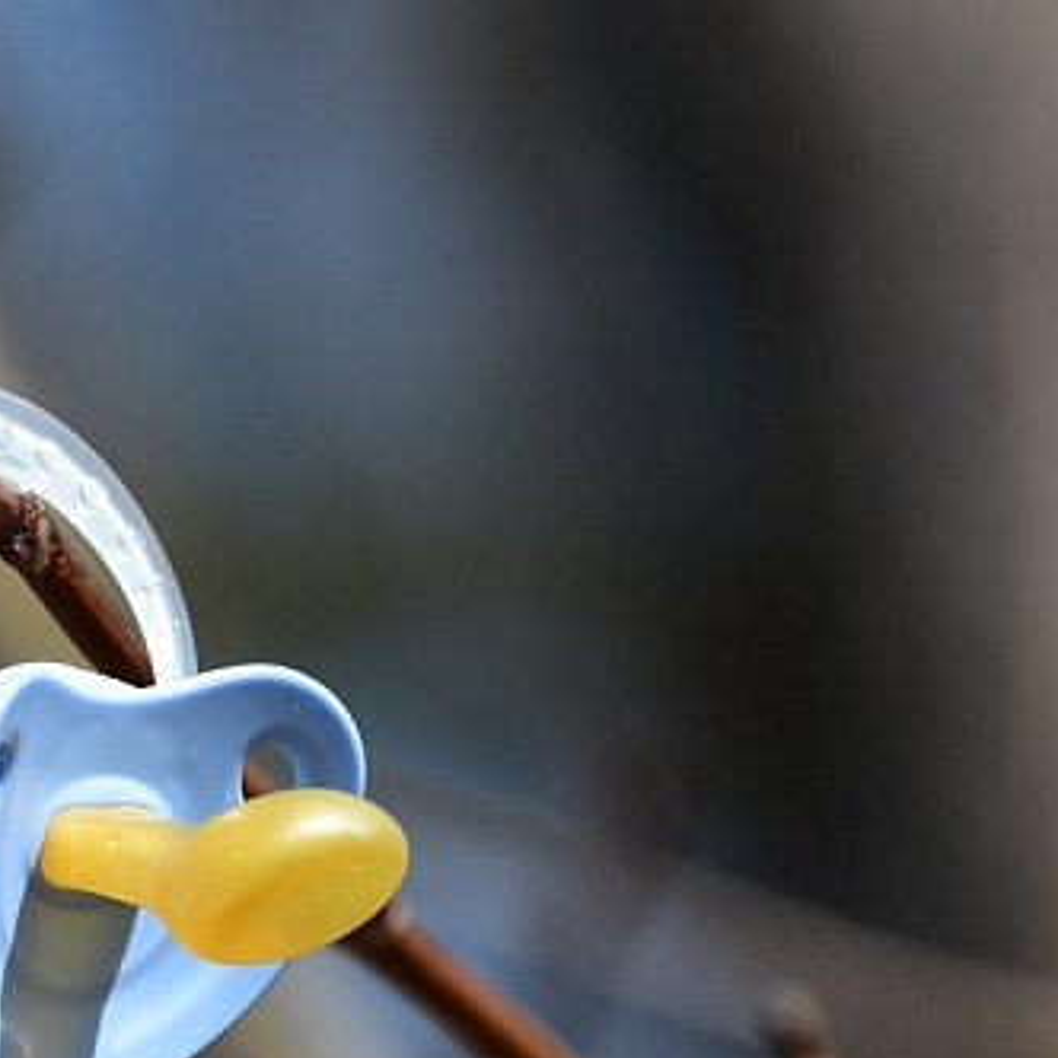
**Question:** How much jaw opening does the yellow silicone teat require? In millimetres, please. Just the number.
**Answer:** 12

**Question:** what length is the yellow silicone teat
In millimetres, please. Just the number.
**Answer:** 28

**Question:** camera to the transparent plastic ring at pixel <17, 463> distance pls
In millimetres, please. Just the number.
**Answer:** 251

